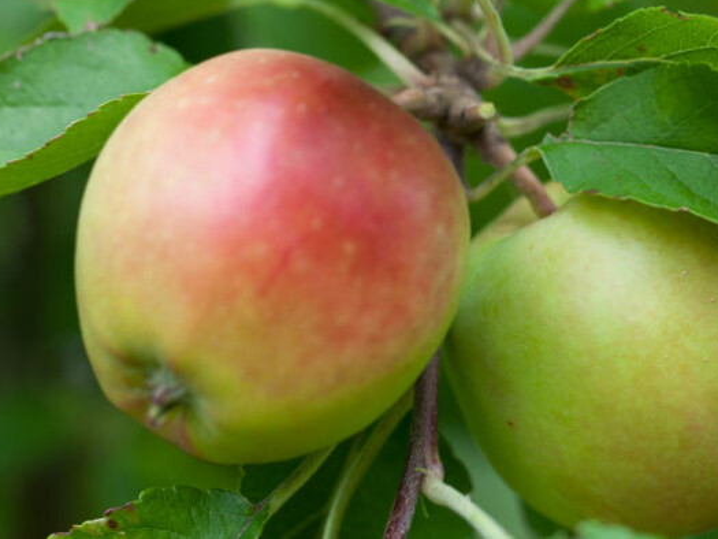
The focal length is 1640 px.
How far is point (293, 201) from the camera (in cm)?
25.9
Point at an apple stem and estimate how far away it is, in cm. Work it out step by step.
Position in the image: (519, 171)
Edge pixels: (482, 130), (551, 212)
Size in the image = sqrt((551 - 482)^2 + (212 - 130)^2) = 107 px
Real size ≈ 2.2 cm
Depth = focal length * real size / size in the image = 1640 * 2.2 / 107 = 33.7 cm
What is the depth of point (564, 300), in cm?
29.8
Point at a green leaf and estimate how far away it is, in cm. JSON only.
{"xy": [711, 155], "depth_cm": 29.3}
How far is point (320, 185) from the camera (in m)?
0.262
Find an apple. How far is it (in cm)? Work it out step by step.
Position in the image: (268, 255)
Edge pixels: (178, 443), (350, 74)
Size in the image = sqrt((350 - 178)^2 + (443 - 74)^2) = 407 px
Real size ≈ 6.5 cm
Depth = focal length * real size / size in the image = 1640 * 6.5 / 407 = 26.2 cm
